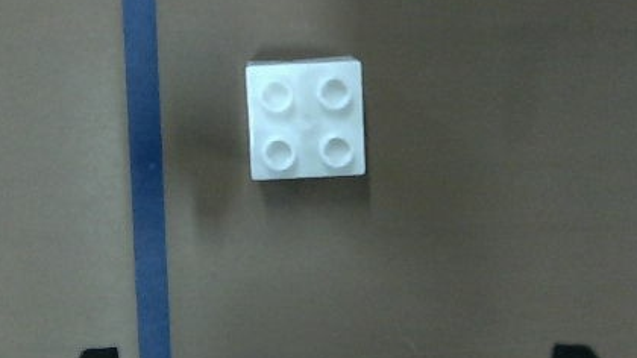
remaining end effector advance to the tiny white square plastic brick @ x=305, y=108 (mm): 33
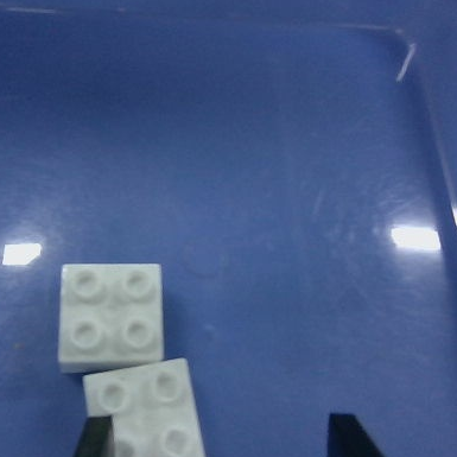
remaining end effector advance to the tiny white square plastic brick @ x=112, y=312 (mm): 19
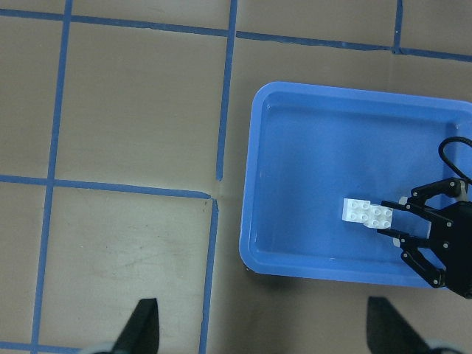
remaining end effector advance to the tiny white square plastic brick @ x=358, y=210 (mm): 323
